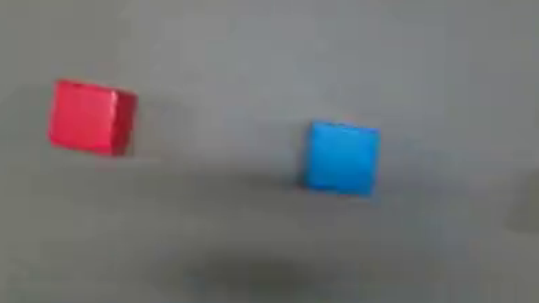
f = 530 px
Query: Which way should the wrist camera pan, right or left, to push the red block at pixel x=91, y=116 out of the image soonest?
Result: Right
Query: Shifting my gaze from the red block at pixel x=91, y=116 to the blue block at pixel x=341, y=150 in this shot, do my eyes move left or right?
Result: Right
